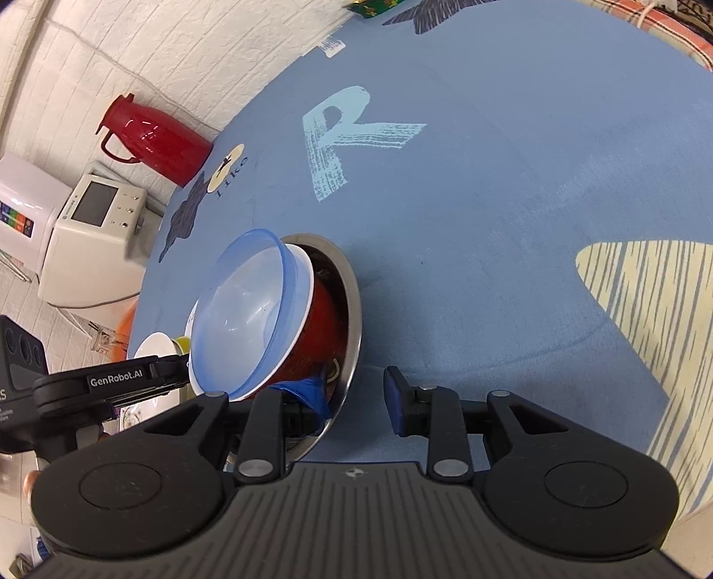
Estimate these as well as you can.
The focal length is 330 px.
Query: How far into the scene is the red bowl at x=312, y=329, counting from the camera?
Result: About 0.137 m
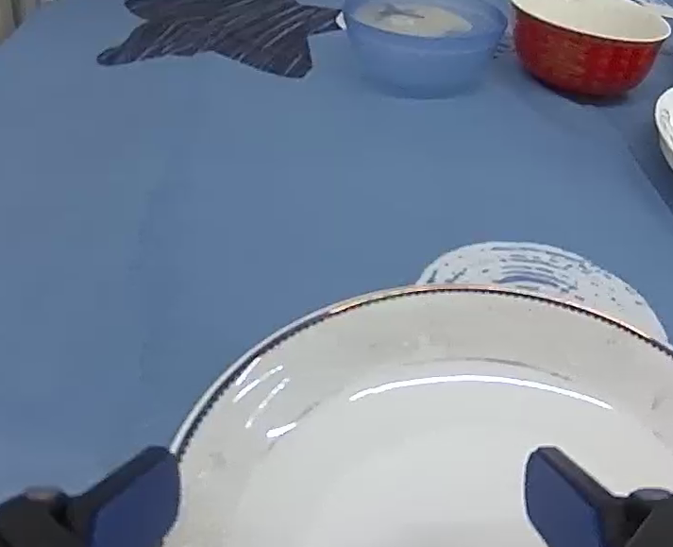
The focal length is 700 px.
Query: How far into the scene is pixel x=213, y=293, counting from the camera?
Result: About 0.277 m
